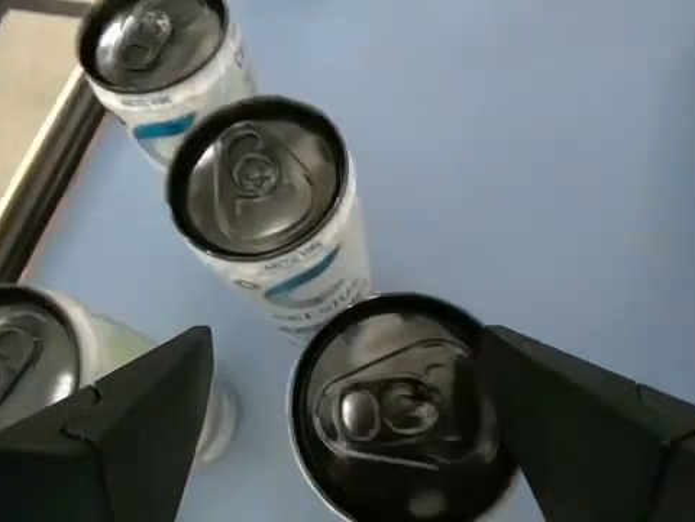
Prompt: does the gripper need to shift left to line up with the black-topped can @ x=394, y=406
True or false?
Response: false

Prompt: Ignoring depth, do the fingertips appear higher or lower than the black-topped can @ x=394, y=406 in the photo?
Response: The fingertips are higher in the photo.

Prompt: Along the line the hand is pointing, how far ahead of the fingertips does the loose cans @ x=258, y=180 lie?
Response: About 42 mm along the axis.

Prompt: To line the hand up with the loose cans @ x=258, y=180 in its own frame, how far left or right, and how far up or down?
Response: Move the gripper 24 mm left and 31 mm up.

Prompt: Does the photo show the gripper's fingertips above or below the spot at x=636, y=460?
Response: In the photo, the gripper's fingertips are above the spot at x=636, y=460.

